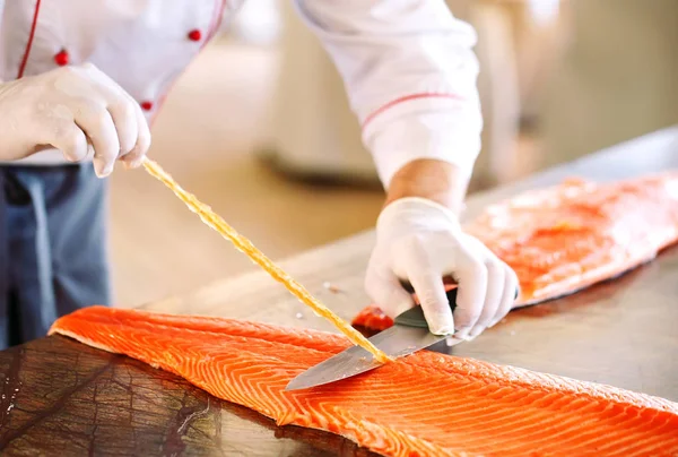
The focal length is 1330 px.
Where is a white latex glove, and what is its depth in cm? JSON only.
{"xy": [432, 259], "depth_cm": 122.3}
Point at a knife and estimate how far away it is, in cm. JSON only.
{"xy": [387, 342], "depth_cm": 116.7}
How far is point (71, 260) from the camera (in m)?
1.573
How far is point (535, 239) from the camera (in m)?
1.431
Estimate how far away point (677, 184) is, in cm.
159.5
